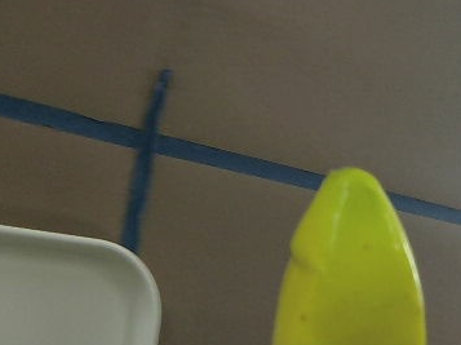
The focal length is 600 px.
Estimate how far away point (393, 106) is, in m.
0.395
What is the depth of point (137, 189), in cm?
29.8
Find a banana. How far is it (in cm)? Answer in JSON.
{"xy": [349, 327], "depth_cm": 12.5}
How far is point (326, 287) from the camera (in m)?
0.126
